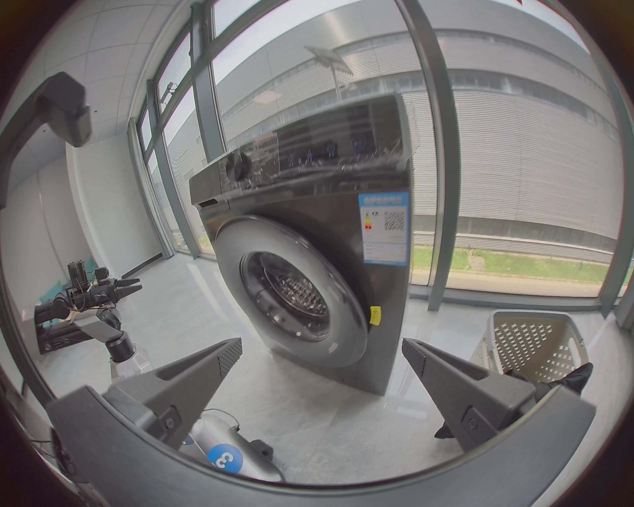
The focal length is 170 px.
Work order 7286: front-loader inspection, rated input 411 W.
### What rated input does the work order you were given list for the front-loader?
411 W

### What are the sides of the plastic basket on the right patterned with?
Holes

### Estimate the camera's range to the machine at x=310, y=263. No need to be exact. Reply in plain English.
It's roughly 0.28 m from the lens.

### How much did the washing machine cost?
I can't tell from the photo.

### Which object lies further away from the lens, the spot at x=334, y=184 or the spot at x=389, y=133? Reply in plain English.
The spot at x=334, y=184 is farther.

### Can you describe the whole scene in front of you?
A dark front-loading washing machine stands on a pale, shiny floor in front of tall windows, with a large building outside. A light grey basket sits to the right, and a black robotic arm is on the left. My two gripper fingers are visible in the foreground.

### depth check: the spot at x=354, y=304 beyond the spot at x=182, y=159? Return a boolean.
False

